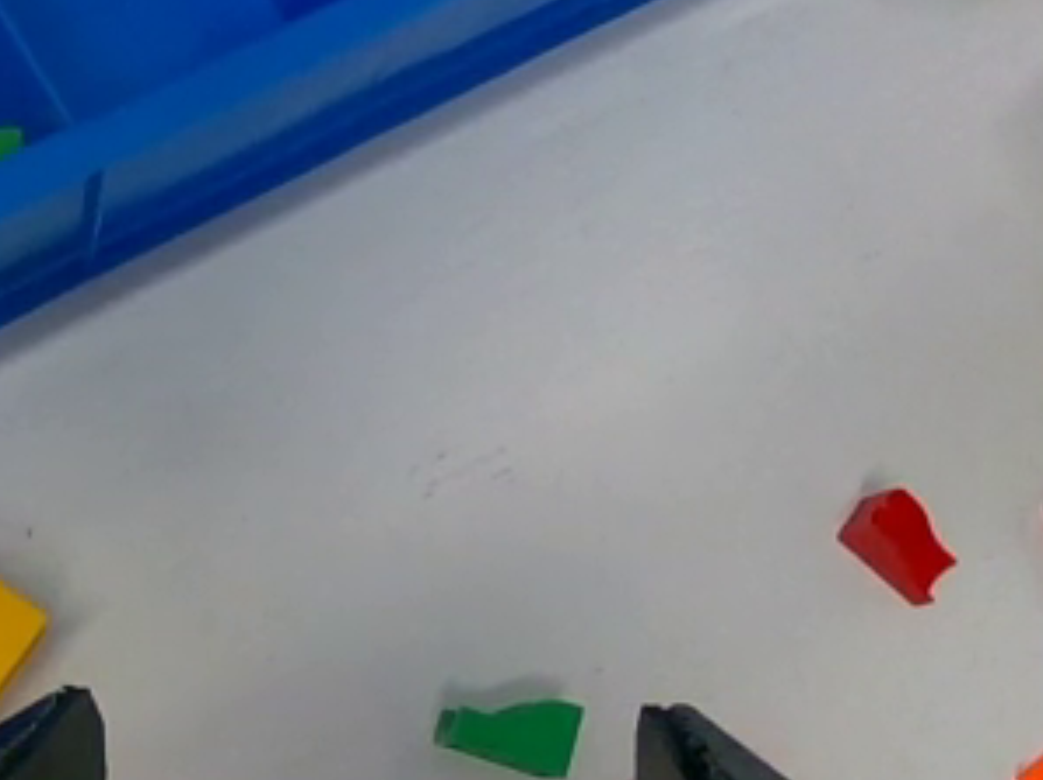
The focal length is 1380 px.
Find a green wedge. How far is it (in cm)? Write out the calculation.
Position in the image: (516, 736)
Edges: (435, 739), (575, 739)
Span in the image = 575 - 435 = 140 px
Real span ≈ 3.6 cm
Distance = focal length × real span / span in the image = 1380 × 3.6 / 140 = 35.5 cm
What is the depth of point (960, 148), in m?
0.43
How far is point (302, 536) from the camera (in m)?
0.35
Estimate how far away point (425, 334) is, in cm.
36.8
